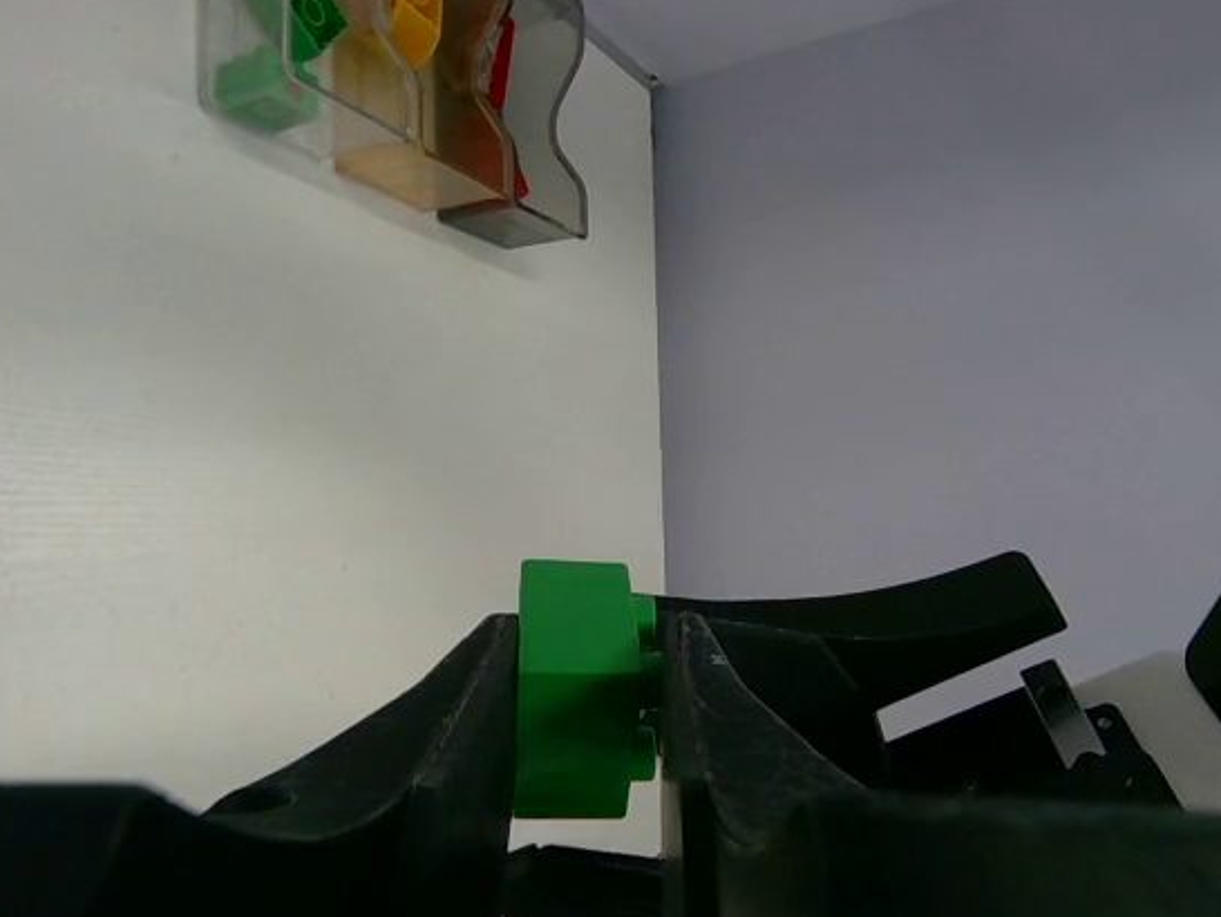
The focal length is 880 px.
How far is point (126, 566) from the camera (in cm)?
36.1
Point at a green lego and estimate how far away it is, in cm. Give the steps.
Location: (589, 660)
Endpoints: (585, 816), (590, 563)
Span in pixels = √((590 - 585)² + (816 - 563)²) = 253 px
True span ≈ 4.2 cm
Distance = focal length · true span / span in pixels = 880 · 4.2 / 253 = 14.6 cm
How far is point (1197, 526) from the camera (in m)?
0.65
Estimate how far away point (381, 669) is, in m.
0.49
